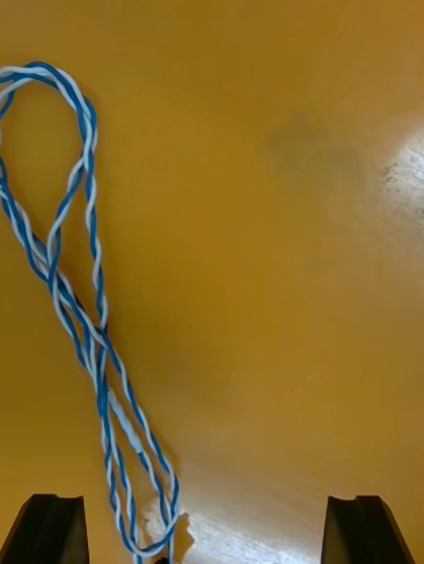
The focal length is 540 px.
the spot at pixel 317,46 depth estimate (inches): 4.6
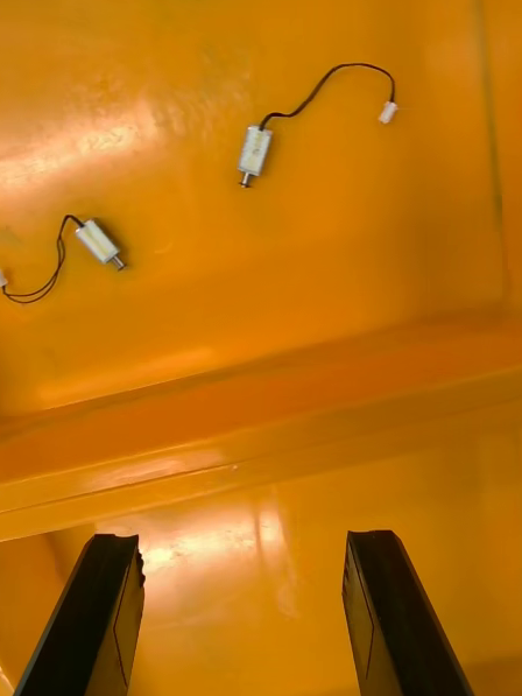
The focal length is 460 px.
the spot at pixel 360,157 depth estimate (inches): 8.8
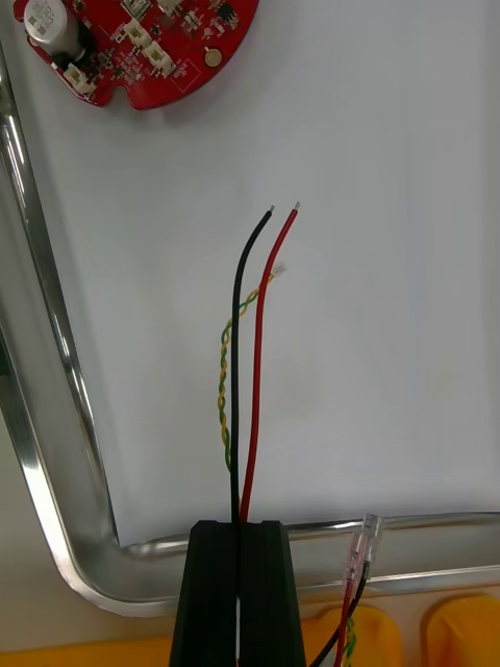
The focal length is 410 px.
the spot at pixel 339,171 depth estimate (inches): 6.6
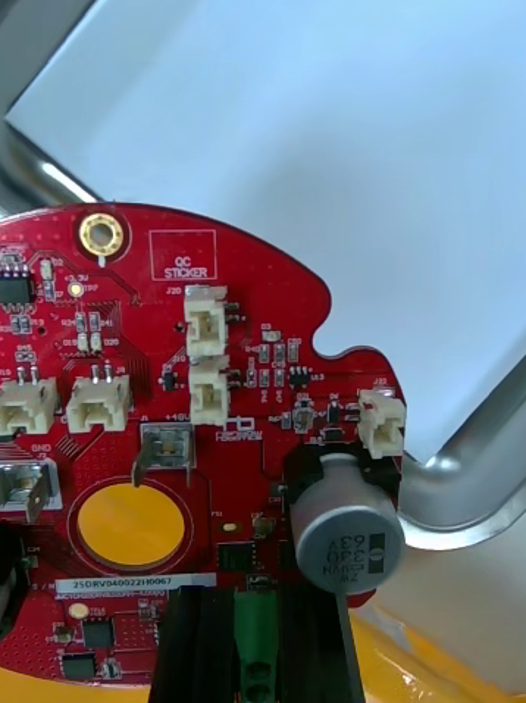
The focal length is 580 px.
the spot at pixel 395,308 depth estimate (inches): 9.0
